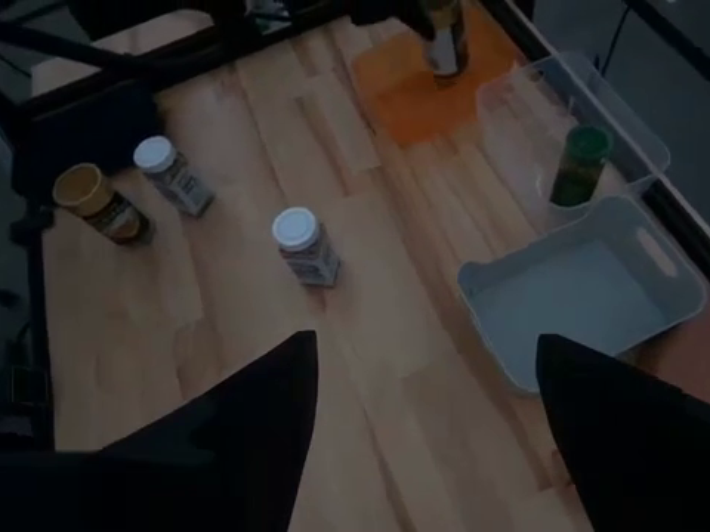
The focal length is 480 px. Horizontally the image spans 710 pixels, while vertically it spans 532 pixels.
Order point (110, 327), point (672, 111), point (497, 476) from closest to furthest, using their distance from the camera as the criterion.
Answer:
1. point (497, 476)
2. point (110, 327)
3. point (672, 111)

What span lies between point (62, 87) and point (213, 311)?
49.7 centimetres

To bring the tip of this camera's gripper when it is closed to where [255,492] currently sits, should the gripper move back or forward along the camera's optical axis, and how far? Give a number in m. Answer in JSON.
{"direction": "back", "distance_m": 0.037}

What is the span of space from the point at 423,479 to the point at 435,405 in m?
0.071

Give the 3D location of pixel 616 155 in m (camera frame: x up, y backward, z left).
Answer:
(0.132, -0.554, -0.312)

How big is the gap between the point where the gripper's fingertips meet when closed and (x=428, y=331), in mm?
423

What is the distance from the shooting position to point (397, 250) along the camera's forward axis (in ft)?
1.888

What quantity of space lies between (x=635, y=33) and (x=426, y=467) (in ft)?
6.184

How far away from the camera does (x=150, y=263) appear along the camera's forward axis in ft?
2.088

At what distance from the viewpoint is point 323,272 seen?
0.537 metres

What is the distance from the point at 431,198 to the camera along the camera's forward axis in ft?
1.962

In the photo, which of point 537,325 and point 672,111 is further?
point 672,111

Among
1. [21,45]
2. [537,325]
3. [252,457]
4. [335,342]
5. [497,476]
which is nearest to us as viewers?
[252,457]

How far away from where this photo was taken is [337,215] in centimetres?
61.4

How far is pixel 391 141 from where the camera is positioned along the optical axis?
650 mm

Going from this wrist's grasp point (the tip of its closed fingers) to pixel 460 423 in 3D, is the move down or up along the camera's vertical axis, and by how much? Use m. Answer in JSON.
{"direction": "down", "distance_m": 0.138}

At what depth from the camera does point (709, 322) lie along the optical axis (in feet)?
1.412

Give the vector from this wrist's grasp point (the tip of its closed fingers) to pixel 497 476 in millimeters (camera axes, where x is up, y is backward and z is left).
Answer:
(-181, -338, -117)

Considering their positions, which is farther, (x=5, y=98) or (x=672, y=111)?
(x=672, y=111)

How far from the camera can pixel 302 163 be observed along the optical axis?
2.178 feet

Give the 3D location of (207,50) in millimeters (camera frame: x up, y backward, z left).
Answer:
(341, -782, 232)

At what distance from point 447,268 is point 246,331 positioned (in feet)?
0.798

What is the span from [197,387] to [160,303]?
0.408ft

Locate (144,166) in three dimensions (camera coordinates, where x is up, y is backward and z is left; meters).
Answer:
(0.114, -0.570, 0.240)

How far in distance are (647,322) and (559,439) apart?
1.503 ft

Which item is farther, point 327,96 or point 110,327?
point 327,96

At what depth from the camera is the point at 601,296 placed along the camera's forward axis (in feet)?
1.620
